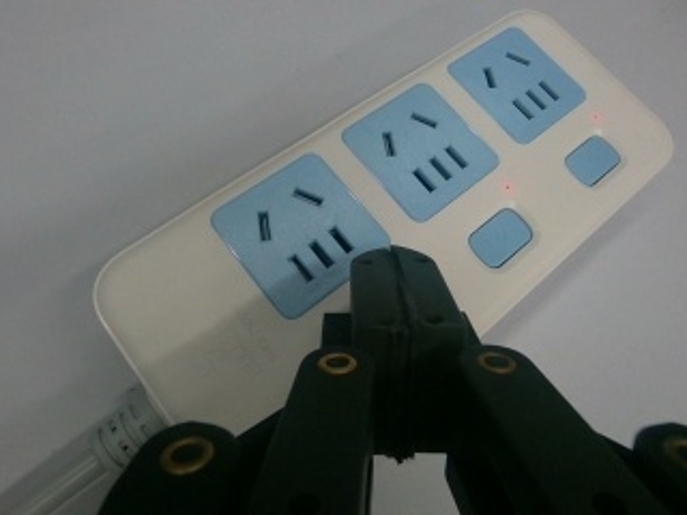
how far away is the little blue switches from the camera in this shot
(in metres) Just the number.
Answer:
0.124
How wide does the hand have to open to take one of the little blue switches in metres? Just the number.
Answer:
0.011
